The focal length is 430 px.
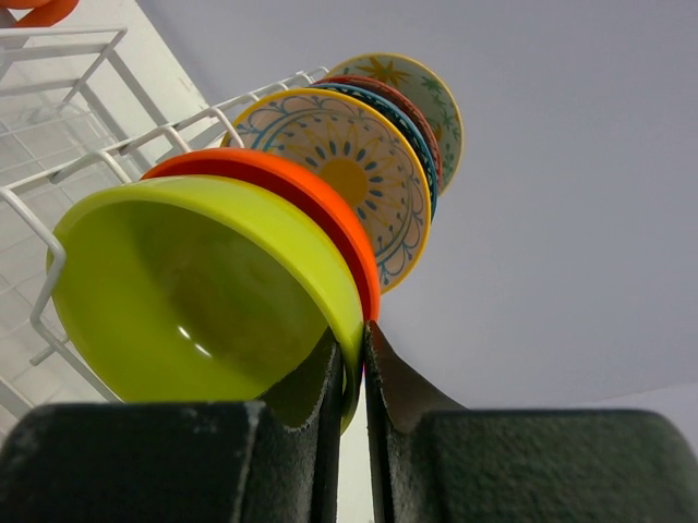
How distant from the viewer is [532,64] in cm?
49.6

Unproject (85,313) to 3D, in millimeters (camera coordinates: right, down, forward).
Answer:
(-99, 16, 155)

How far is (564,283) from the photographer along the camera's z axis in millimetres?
631

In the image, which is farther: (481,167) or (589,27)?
(481,167)

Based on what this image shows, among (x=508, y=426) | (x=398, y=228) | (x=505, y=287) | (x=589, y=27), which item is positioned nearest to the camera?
(x=508, y=426)

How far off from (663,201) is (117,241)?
24.06 inches

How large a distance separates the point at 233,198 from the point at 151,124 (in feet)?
1.559

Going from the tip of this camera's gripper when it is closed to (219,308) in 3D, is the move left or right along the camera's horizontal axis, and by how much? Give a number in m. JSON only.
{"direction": "left", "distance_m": 0.058}

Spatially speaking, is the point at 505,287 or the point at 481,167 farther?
the point at 505,287

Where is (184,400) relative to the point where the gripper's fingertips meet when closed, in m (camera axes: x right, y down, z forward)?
(-0.069, 0.036, 0.024)

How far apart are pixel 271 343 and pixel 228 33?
0.543 metres

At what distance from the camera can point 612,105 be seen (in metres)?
0.495

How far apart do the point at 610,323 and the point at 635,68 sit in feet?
1.171

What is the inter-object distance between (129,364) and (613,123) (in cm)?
55.9

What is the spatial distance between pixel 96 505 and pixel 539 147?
593 millimetres

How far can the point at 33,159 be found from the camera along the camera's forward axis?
0.390 meters

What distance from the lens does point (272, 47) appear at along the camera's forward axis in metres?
0.570

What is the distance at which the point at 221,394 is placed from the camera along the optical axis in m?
0.180

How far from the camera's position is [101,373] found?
16.0cm

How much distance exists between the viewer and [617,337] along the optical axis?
2.133 feet

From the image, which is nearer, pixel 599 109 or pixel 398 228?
pixel 398 228

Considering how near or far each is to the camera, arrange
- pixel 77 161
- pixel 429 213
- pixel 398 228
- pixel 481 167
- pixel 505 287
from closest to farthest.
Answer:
pixel 77 161
pixel 429 213
pixel 398 228
pixel 481 167
pixel 505 287

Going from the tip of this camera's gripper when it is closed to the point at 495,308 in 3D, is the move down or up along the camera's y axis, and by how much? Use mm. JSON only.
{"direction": "down", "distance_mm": 47}

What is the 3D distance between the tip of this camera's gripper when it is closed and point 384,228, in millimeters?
115

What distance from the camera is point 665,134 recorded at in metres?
0.497

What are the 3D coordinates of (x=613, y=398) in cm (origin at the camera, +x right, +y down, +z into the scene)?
(42.9, 21.8, 71.2)

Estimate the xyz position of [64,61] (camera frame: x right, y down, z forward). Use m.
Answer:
(-0.297, -0.210, 0.430)
